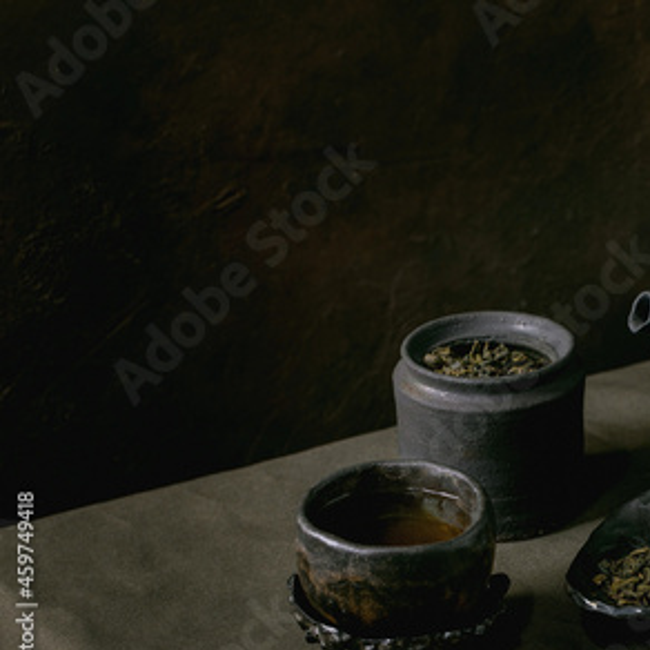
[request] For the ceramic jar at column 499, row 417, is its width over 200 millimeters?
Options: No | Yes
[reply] No
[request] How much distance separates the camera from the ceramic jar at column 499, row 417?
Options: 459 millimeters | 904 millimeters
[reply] 904 millimeters
